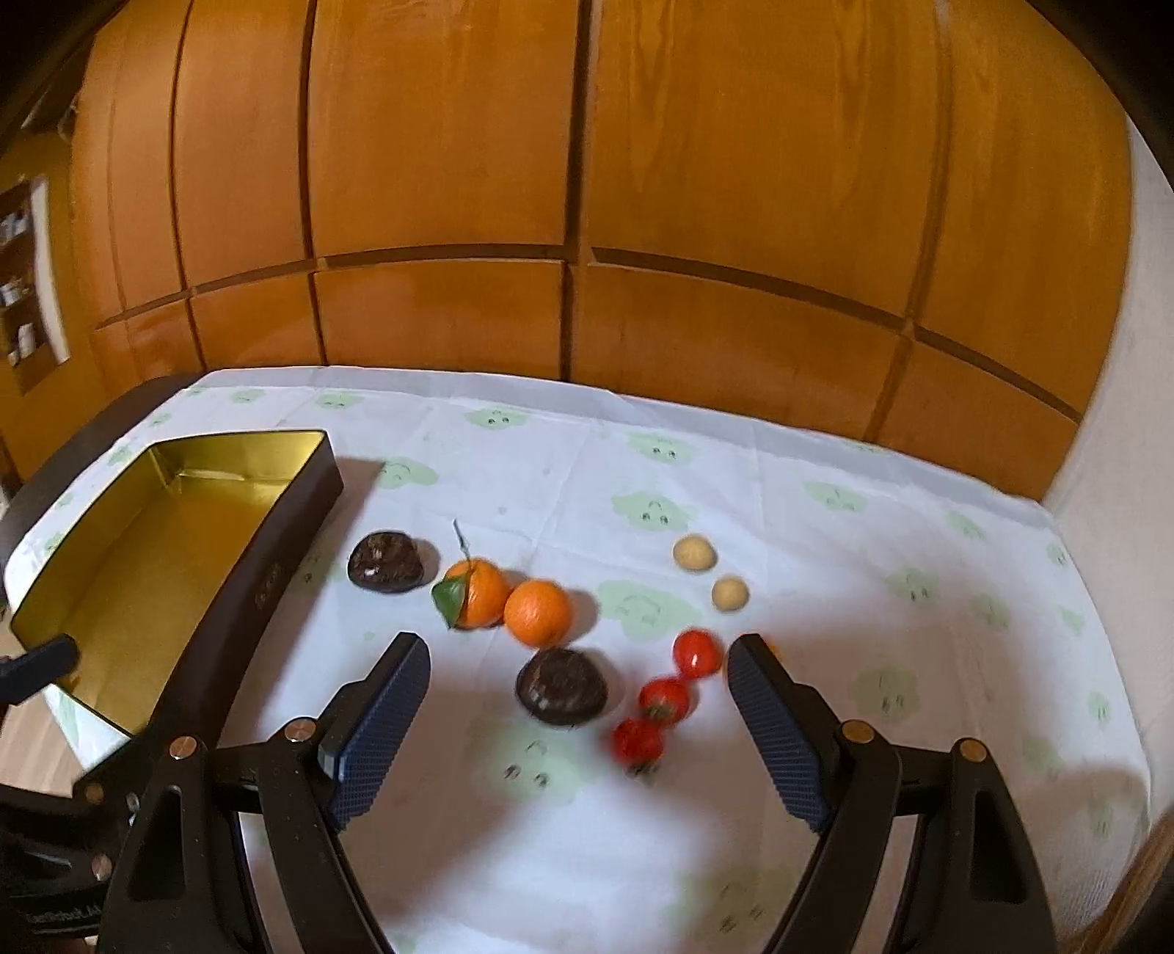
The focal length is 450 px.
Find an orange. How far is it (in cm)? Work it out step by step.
Pixel: (540, 604)
Opposite edges: (514, 589), (563, 637)
Apparent size = sqrt((563 - 514)^2 + (637 - 589)^2) = 69 px
True size ≈ 3.8 cm
Distance from the camera = focal length * true size / apparent size = 450 * 3.8 / 69 = 24.8 cm
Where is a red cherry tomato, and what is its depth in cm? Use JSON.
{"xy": [698, 654], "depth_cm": 23.6}
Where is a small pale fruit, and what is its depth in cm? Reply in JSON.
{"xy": [695, 555], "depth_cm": 30.3}
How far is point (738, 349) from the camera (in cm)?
44.6
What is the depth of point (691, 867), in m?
0.160
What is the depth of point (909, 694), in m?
0.236
